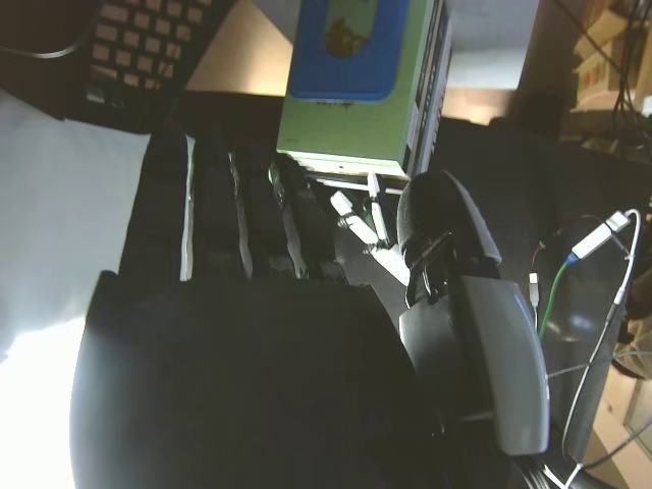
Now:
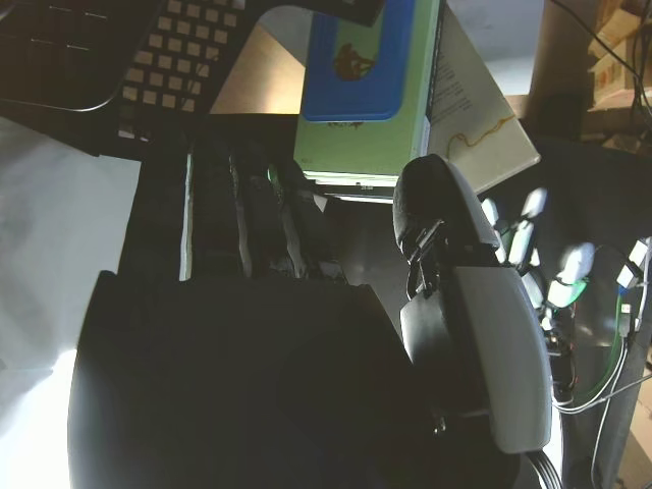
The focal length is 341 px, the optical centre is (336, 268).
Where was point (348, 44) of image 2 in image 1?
[341, 18]
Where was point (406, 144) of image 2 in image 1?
[397, 128]
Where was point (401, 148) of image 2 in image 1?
[392, 132]
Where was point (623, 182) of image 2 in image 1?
[600, 183]
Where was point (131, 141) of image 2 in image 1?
[102, 106]
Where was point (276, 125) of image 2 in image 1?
[259, 105]
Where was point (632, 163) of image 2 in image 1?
[609, 164]
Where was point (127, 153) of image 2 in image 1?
[97, 120]
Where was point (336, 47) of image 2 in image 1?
[328, 21]
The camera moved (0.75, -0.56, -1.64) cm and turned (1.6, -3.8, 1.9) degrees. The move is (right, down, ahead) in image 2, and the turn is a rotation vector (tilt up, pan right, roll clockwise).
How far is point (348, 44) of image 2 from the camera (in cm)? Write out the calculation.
Match in image 1: (341, 18)
Lens distortion: small
With the camera's turn undone = (341, 18) rotated by (-1.6, 3.8, -1.9) degrees = (355, 31)
Disparity in y = 31 - 44 = -13 px
Pixels from centre = 31 - 268 = -237 px
Depth = (focal length · move down - pixels from centre · move ahead) / disparity = (341 · (-0.56) - (-237) · (-1.64)) / (-13) = (-190.96 - 388.68) / (-13) = -579.64 / (-13) = 44.6 cm
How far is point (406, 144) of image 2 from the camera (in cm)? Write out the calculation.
Match in image 1: (397, 128)
Lens distortion: small
With the camera's turn undone = (397, 128) rotated by (-1.6, 3.8, -1.9) degrees = (415, 135)
Disparity in x = 415 - 406 = 9 px, too small to triangulate
Depth ≈ 42.9 cm
